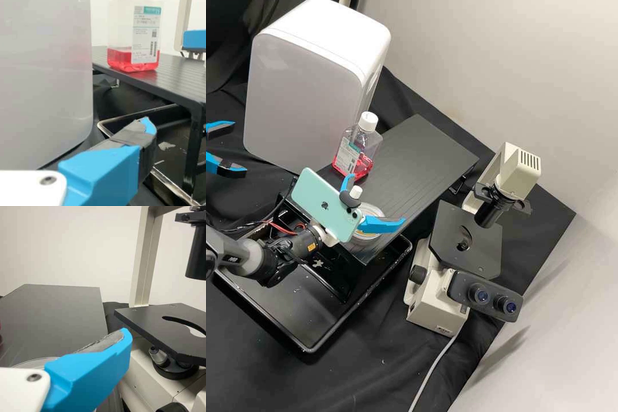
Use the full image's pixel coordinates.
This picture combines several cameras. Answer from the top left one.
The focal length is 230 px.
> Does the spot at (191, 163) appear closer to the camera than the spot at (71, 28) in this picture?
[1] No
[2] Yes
2
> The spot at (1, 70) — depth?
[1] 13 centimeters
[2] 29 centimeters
2
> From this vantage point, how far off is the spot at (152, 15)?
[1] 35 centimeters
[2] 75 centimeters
1
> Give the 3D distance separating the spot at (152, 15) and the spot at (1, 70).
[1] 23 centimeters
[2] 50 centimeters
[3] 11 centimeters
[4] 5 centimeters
1
